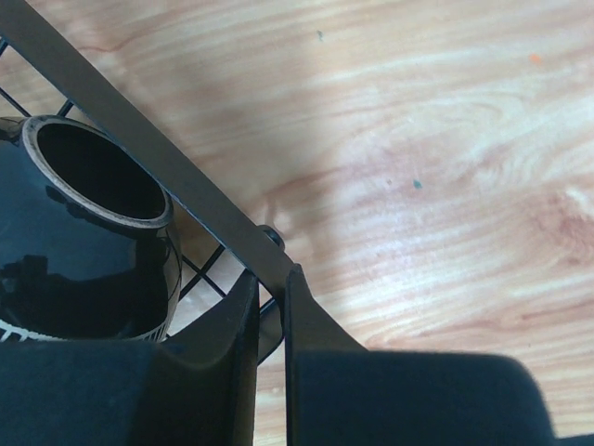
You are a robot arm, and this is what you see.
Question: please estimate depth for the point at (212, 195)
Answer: It's roughly 0.143 m from the lens.

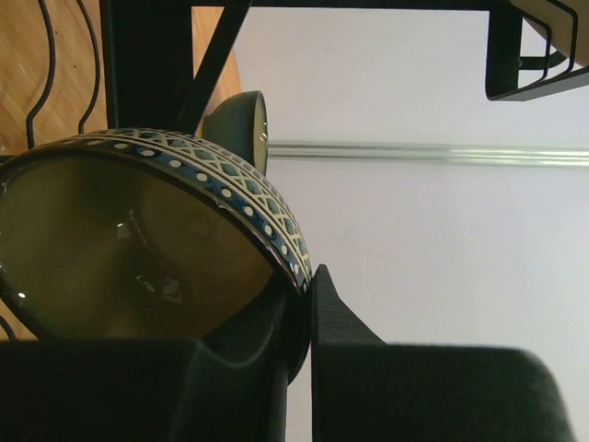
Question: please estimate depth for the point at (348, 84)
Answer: It's roughly 0.701 m from the lens.

